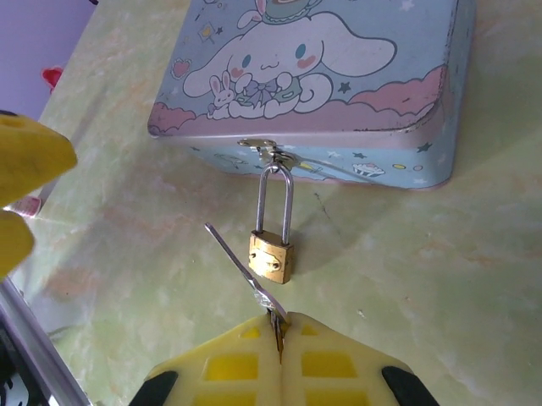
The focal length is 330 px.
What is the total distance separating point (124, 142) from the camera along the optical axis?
36.9 centimetres

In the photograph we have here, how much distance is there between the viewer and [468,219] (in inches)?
6.61

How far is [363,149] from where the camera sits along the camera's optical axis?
0.484ft

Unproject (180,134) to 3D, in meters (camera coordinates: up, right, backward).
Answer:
(0.040, -0.054, -0.192)

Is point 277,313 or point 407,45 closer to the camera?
point 277,313

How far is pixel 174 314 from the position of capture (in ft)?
0.83

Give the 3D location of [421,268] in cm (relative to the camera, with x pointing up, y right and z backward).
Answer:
(-3.4, 7.8, -17.3)

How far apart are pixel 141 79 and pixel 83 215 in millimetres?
174

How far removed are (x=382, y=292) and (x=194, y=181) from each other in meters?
0.18

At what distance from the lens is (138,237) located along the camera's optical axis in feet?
1.00

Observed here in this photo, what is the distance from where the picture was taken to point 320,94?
0.15 m

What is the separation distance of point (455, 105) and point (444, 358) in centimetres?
12.0

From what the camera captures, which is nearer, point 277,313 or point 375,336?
point 277,313

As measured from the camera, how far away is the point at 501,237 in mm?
158

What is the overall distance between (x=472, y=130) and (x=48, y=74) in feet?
2.25

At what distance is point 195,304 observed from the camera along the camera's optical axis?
245mm

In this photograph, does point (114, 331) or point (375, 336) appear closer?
point (375, 336)

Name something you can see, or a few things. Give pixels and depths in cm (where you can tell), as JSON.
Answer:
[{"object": "small brass-gold padlock", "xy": [271, 258], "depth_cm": 20.2}, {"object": "thin dark grey metal key", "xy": [246, 274]}]
